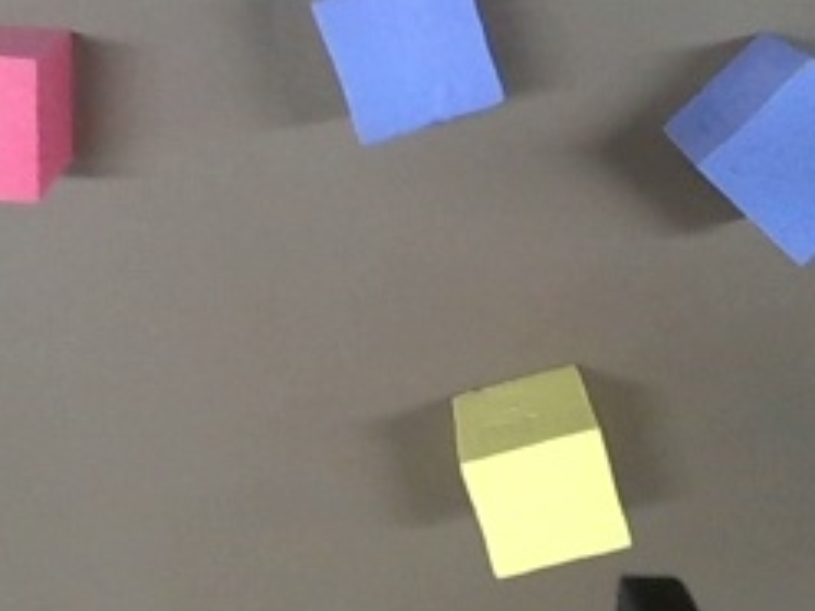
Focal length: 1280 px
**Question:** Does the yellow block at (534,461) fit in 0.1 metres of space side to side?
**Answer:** yes

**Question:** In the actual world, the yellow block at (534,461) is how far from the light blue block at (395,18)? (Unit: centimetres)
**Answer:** 19.4 centimetres

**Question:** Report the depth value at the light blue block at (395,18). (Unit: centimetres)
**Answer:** 47.9 centimetres

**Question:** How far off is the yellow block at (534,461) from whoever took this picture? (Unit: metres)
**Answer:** 0.527 metres

